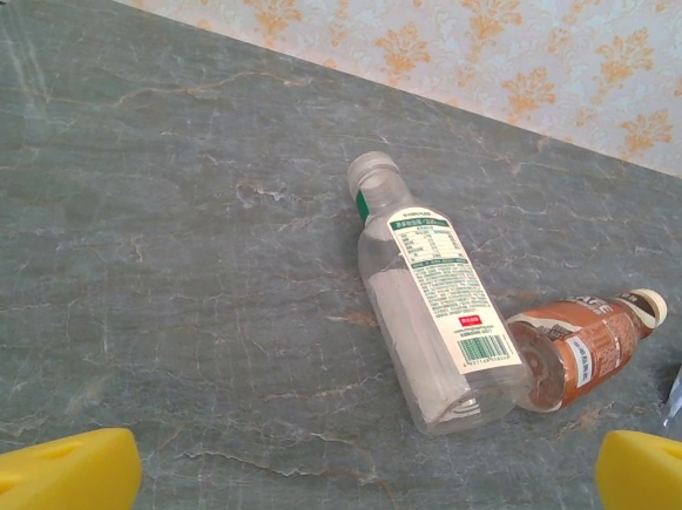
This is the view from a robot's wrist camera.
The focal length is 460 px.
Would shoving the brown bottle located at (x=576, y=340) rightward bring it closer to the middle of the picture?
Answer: no
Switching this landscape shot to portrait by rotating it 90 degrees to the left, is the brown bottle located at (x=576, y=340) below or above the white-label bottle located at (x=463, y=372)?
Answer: above
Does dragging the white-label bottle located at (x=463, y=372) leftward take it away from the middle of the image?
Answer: no
